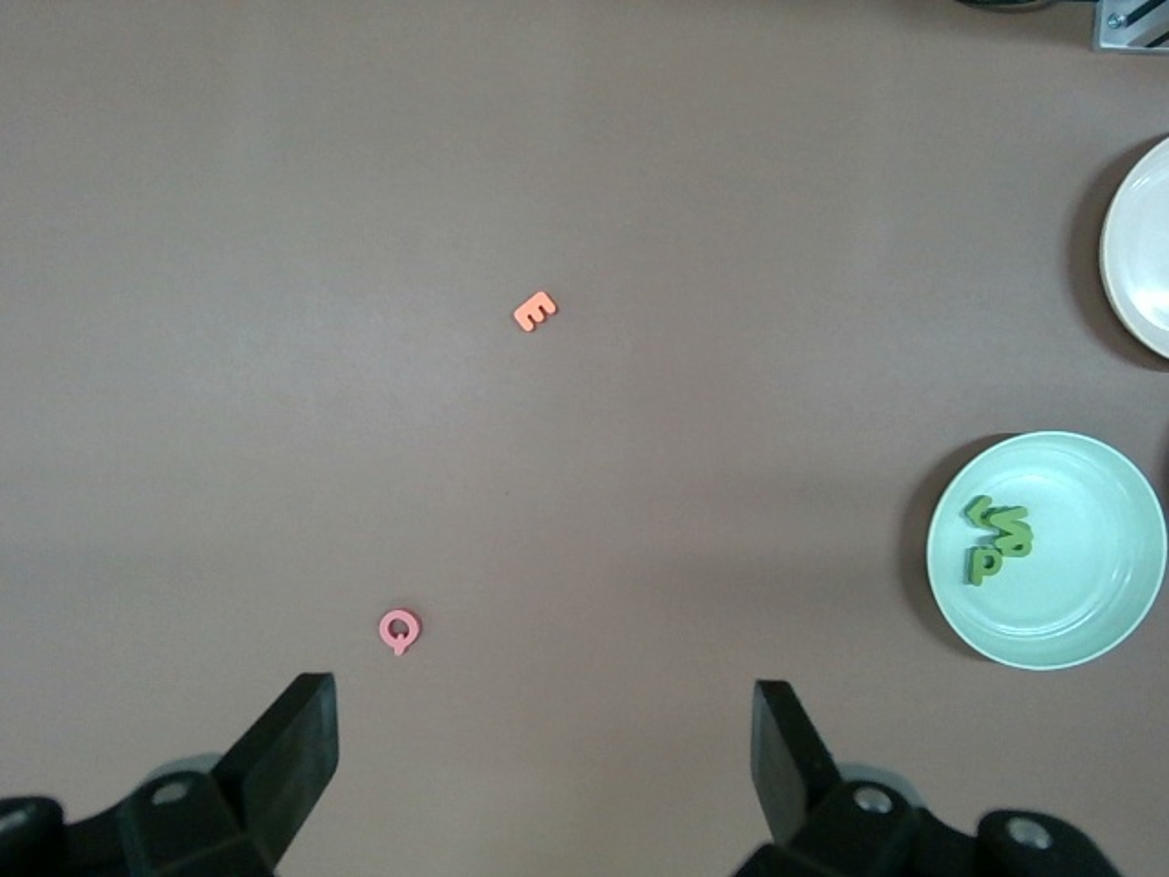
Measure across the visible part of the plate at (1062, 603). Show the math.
Physical span ~ 19.9 cm
Edges: (961, 636), (1133, 464)
Span in pixels = sqrt((1133 - 961)**2 + (636 - 464)**2) = 243 px
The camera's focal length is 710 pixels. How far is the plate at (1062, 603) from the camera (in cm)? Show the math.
Distance = focal length * physical span / span in pixels = 710 * 19.9 / 243 = 58.1 cm
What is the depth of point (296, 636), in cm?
60.8
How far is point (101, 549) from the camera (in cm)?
60.2
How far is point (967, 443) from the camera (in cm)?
60.0
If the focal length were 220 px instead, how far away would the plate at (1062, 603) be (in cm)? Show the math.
Distance = focal length * physical span / span in pixels = 220 * 19.9 / 243 = 18.0 cm
